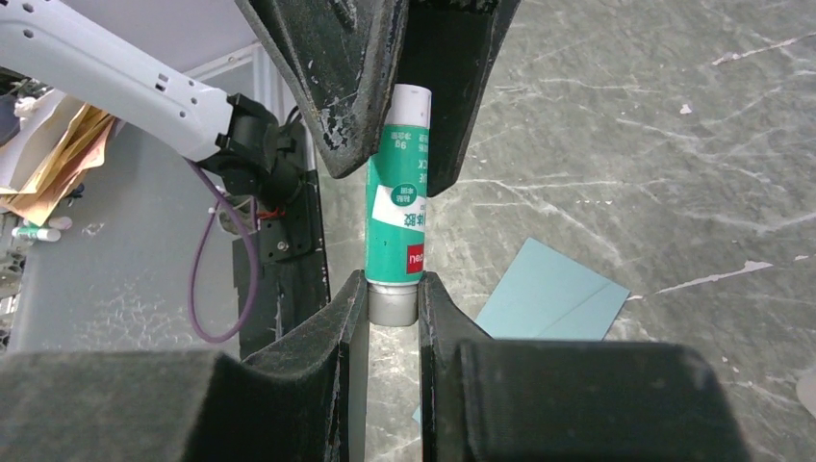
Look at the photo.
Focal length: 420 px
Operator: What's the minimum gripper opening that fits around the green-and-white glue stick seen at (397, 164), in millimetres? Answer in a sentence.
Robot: The width of the green-and-white glue stick seen at (397, 164) is 18 mm.
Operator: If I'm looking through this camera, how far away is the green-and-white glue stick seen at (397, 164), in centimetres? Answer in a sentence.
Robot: From the lens, the green-and-white glue stick seen at (397, 164) is about 12.4 cm away.
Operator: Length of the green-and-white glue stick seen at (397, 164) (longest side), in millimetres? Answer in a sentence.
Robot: Based on the photo, the length of the green-and-white glue stick seen at (397, 164) is estimated at 72 mm.
